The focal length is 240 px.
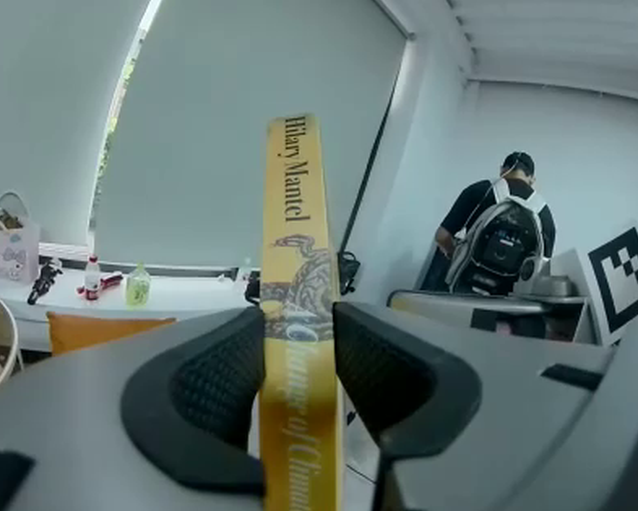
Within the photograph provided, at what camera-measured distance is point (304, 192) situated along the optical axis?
0.393 ft

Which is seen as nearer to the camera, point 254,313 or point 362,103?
point 254,313

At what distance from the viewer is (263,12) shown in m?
0.792

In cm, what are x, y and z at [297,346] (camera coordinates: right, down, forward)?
(-0.9, 4.4, 11.9)

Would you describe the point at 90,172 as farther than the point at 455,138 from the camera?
No

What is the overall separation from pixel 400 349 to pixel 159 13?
49.45 inches

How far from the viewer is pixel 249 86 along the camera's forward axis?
3.140 feet

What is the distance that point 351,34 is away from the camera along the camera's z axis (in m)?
1.180

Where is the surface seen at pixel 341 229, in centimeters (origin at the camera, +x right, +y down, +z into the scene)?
(18.5, -20.5, 197.0)

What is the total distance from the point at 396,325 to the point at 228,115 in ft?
3.903

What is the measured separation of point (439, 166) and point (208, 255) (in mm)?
2280

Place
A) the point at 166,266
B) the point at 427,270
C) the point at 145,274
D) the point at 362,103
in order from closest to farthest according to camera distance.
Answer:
1. the point at 145,274
2. the point at 166,266
3. the point at 362,103
4. the point at 427,270

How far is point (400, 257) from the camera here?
2.418 meters

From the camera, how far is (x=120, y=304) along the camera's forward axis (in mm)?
898

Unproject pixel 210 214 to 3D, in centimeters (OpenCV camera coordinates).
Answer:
(-55.2, -19.1, 115.4)

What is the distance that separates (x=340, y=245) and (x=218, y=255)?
41.42 inches

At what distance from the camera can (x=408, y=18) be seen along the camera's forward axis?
52.71 inches

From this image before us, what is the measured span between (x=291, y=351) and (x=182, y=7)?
1265 mm

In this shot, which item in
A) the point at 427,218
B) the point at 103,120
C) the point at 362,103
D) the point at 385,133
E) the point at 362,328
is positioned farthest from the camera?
the point at 427,218

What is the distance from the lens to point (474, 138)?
7.191 feet

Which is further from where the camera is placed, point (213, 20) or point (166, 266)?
point (166, 266)

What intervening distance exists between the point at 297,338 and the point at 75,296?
1205 mm

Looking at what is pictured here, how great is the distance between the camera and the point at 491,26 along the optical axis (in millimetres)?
1426
